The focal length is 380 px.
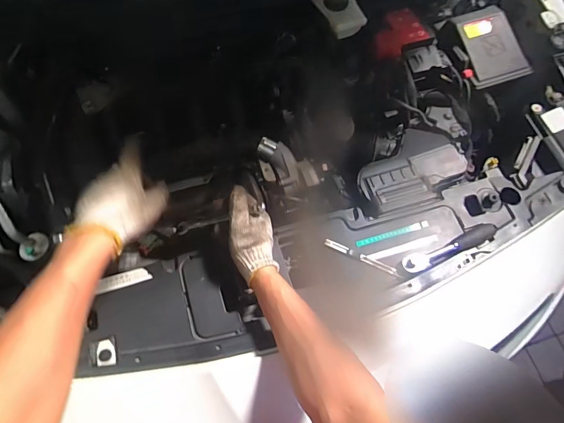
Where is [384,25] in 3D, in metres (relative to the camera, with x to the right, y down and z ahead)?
(0.224, -0.405, 0.818)

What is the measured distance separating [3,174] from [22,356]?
0.584 metres

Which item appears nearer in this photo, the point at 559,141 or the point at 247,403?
the point at 247,403

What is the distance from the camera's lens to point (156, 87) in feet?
2.554

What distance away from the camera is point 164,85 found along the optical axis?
2.564 feet

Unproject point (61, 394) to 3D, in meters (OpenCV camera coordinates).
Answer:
(-0.213, 0.177, 0.363)

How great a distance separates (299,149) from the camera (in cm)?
79.7

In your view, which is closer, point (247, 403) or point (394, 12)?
point (247, 403)

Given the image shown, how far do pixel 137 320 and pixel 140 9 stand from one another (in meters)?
0.592

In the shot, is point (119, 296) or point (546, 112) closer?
point (119, 296)

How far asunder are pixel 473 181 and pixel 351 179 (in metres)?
0.234

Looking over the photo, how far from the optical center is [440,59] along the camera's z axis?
82.0 cm

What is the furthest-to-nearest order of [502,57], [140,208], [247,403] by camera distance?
[502,57] > [247,403] > [140,208]

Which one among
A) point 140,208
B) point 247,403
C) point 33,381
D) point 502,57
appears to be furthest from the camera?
point 502,57

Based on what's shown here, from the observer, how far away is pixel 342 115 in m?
0.776

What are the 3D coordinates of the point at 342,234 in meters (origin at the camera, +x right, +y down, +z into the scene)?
(0.109, 0.042, 0.676)

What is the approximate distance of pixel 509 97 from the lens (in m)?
0.821

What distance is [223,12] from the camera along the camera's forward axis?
0.778m

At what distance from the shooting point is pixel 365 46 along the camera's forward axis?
32.97 inches

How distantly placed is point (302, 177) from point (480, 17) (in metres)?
0.529

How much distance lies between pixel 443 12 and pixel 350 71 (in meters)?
0.262

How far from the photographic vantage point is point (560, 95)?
2.459 ft

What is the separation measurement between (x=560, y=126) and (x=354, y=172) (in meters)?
0.409
